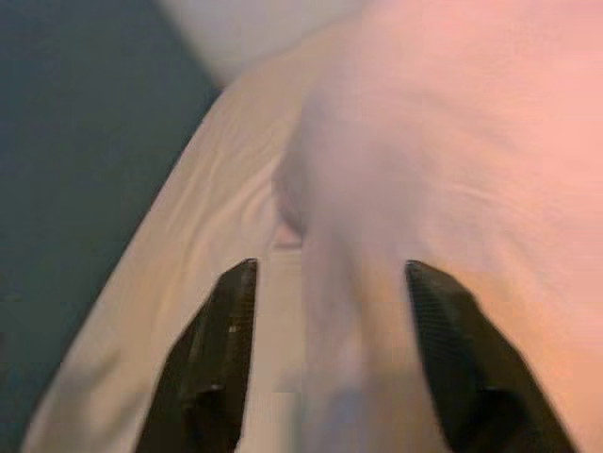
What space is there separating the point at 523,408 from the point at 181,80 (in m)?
0.912

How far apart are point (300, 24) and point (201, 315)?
86.8cm

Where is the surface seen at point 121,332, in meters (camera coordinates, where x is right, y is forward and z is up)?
(-0.216, 0.456, -0.127)

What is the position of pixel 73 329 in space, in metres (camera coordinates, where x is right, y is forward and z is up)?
(-0.321, 0.537, -0.146)

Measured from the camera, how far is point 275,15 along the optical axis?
0.819 m

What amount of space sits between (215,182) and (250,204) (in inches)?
5.14

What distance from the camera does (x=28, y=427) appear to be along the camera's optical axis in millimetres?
469

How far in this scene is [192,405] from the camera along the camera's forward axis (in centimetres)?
6.6

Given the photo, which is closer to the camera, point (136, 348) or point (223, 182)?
point (136, 348)

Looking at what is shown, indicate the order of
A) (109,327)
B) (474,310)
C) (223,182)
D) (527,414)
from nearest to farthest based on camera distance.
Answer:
(527,414)
(474,310)
(109,327)
(223,182)

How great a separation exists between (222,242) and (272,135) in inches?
8.70

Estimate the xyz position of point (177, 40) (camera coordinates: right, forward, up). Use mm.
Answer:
(-280, 857, 417)

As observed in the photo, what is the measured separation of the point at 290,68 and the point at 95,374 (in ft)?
2.115

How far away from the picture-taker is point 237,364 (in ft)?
0.257

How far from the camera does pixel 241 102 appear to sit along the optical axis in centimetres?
79.2

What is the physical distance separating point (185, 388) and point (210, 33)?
0.929 meters

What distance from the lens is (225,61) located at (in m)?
0.894

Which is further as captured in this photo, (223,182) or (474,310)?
(223,182)

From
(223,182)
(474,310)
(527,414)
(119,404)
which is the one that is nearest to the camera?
(527,414)

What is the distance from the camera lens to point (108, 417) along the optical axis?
0.372m

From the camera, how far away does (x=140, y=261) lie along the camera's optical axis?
0.548m

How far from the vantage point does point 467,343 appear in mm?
75
